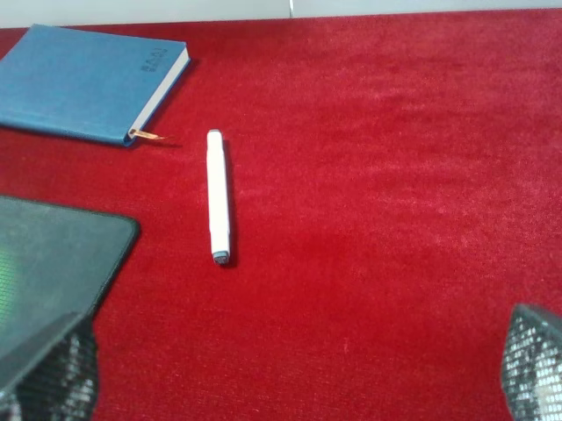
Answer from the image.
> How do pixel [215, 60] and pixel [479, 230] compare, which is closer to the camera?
pixel [479, 230]
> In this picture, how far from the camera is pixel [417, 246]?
around 43.4 cm
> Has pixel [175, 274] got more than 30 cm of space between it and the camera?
yes
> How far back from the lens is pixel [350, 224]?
around 45.3 cm
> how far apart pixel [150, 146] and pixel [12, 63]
around 22.1 cm
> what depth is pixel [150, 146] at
around 53.7 cm
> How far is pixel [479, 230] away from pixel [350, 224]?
around 10.3 cm
